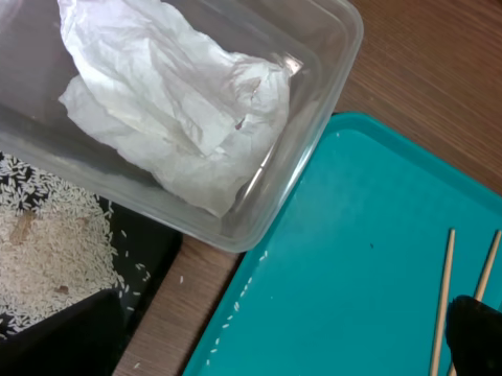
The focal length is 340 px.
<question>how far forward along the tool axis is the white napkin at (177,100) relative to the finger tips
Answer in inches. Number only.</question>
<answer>7.2</answer>
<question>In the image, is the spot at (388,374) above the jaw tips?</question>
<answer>no</answer>
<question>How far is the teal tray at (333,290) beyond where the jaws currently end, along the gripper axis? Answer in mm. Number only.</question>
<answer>193</answer>
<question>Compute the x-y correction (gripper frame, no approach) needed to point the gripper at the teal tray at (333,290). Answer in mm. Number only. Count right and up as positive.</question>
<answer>(+47, -172)</answer>
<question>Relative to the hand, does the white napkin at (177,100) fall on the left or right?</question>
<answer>left</answer>
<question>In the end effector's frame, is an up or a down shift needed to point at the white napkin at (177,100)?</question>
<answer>up</answer>
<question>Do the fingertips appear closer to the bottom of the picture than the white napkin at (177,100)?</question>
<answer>yes</answer>
